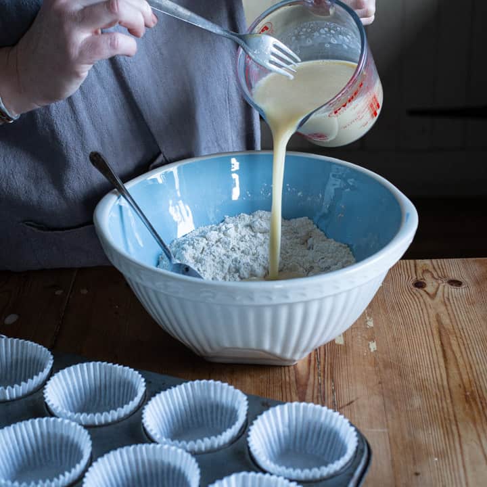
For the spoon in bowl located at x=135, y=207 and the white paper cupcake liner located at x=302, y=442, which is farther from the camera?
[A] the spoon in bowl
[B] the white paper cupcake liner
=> [A]
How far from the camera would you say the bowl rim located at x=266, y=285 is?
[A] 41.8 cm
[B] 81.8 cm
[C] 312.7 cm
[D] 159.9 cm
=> [B]
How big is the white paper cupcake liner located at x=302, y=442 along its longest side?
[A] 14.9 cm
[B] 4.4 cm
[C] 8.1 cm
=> [C]
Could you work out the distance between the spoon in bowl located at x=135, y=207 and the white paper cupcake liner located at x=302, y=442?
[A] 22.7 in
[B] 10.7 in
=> [B]
